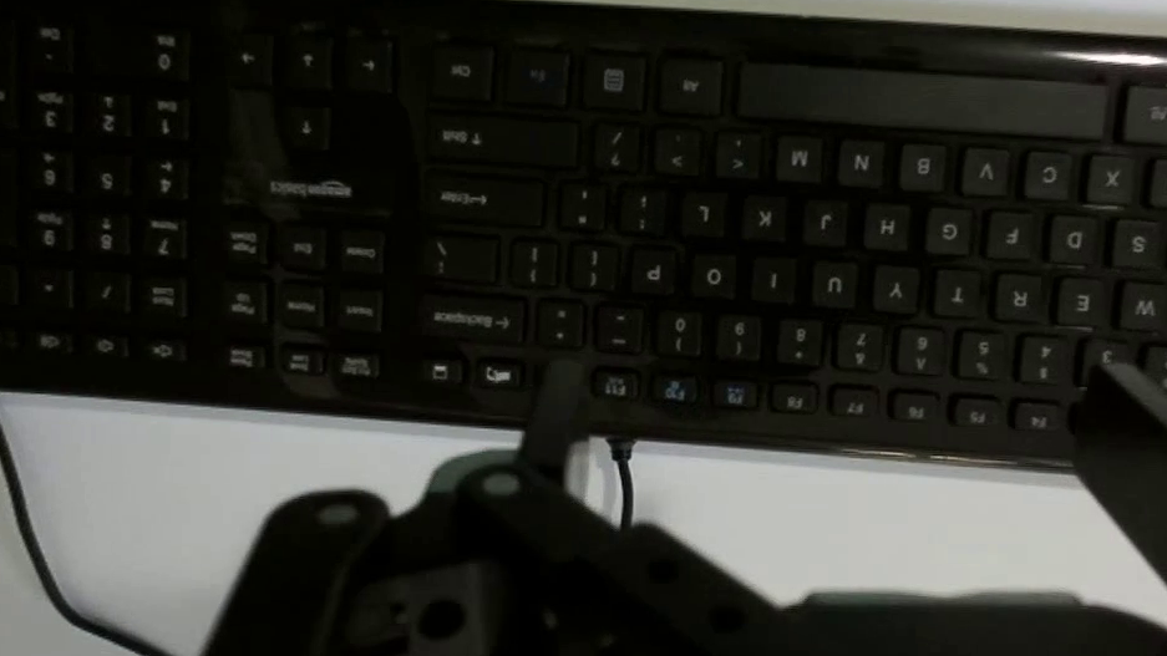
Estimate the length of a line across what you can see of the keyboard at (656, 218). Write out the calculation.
Physical size ≈ 13.5 cm
Endpoints: (644, 437), (669, 10)
Size in pixels = √((669 - 644)² + (437 - 10)²) = 428 px
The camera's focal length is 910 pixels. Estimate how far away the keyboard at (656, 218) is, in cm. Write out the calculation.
Depth = focal length · physical size / size in pixels = 910 · 13.5 / 428 = 28.7 cm
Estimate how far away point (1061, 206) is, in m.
0.28
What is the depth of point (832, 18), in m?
0.29
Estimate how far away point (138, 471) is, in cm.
32.7
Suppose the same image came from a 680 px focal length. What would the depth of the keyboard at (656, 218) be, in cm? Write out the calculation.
Depth = focal length · physical size / size in pixels = 680 · 13.5 / 428 = 21.4 cm
